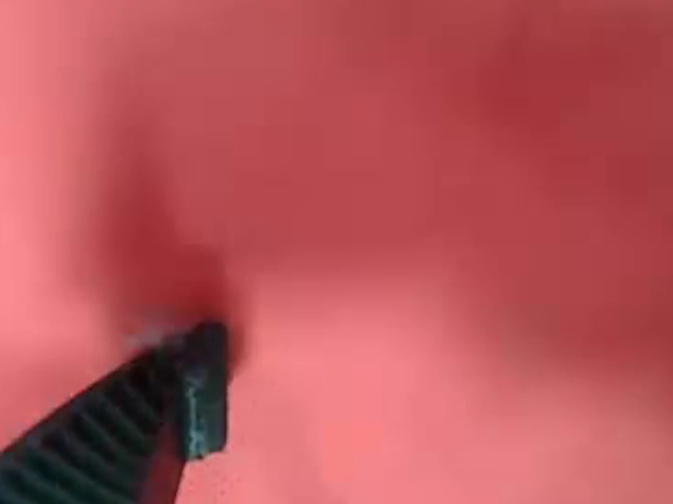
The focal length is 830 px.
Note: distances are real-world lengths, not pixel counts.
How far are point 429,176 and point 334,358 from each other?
0.03 metres

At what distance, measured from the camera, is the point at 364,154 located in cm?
11.6

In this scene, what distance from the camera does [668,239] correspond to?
126 millimetres

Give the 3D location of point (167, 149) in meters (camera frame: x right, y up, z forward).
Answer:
(-0.024, 0.015, 0.117)

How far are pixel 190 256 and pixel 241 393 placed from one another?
24mm

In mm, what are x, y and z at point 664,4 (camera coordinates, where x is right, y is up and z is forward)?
(43, 33, 113)

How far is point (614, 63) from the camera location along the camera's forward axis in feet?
0.38

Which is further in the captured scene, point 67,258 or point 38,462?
point 67,258

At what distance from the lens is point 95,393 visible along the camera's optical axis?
10.9 cm

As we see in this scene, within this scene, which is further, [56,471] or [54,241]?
[54,241]

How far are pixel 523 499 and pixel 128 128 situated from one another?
0.08 meters

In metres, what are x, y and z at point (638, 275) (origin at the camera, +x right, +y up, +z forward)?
(0.044, -0.003, 0.127)

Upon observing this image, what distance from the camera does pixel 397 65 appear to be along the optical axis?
0.11 meters

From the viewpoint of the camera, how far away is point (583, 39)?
0.378 ft

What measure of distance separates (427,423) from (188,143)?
0.187ft

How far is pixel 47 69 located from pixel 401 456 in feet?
0.26

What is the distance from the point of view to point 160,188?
0.392 ft

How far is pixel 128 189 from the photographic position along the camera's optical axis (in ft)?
0.39

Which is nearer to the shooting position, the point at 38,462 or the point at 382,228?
the point at 38,462

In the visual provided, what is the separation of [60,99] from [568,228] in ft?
0.24

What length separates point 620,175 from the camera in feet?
0.40
